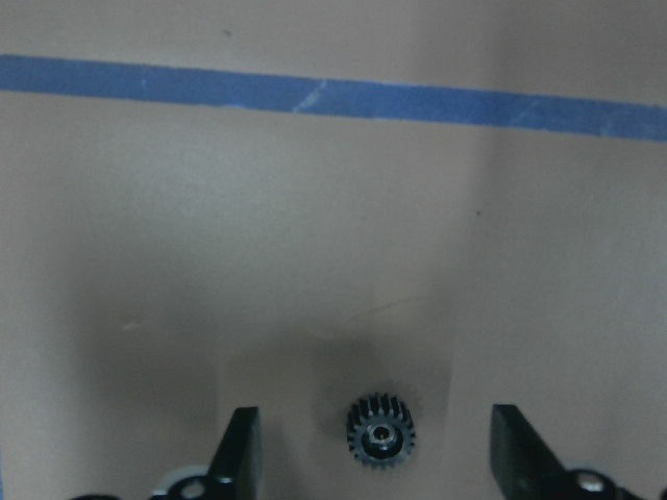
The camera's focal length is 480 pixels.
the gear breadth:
0.022 metres
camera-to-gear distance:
0.159 metres
